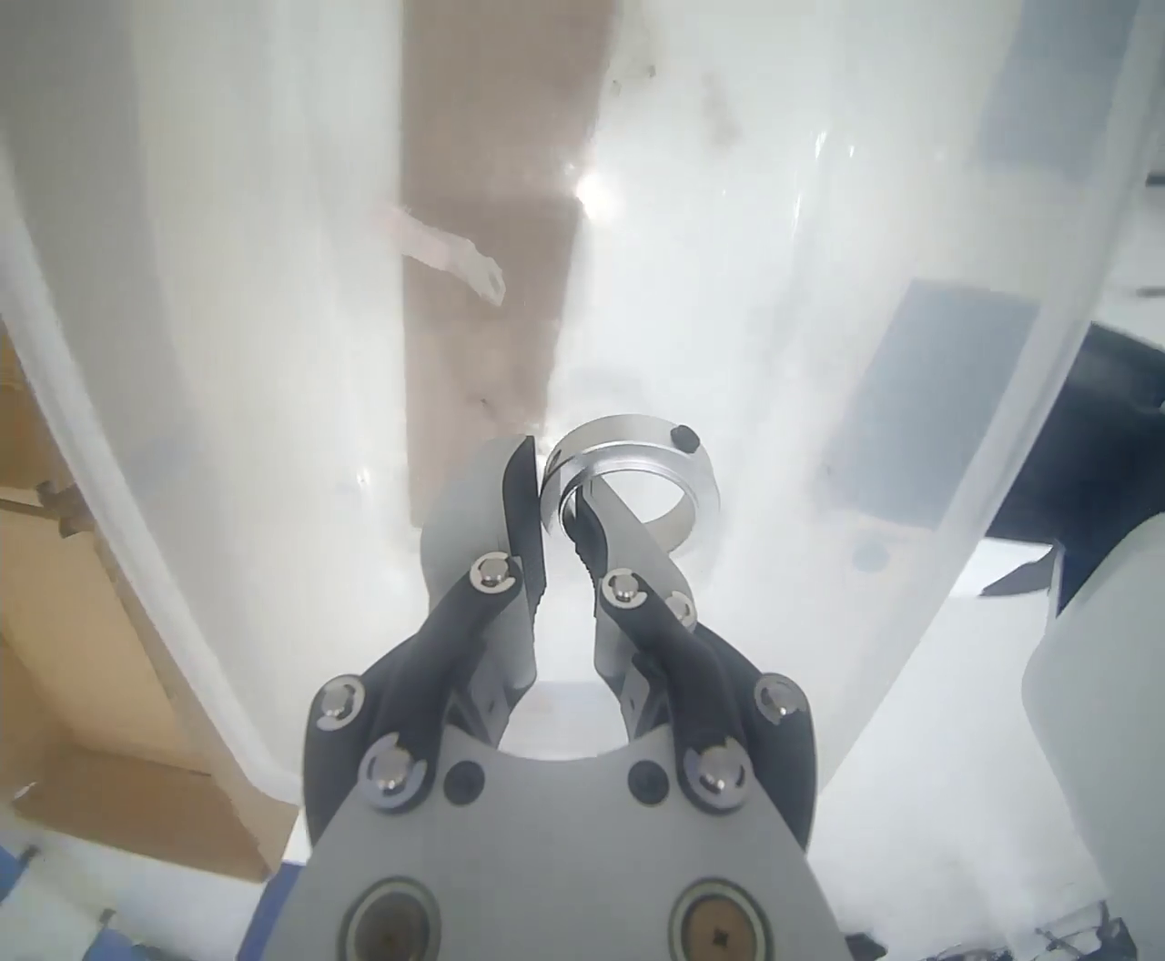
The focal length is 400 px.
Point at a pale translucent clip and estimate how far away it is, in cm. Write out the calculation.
Position in the image: (447, 257)
Opposite edges: (379, 217), (505, 285)
Apparent size = √((505 − 379)² + (285 − 217)²) = 143 px
Physical size ≈ 5.3 cm
Distance = focal length × physical size / apparent size = 400 × 5.3 / 143 = 14.8 cm
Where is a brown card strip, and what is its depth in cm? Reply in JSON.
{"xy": [492, 180], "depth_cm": 14.7}
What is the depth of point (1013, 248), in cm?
14.3
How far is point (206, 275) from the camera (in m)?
0.168
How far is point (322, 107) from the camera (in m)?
0.140
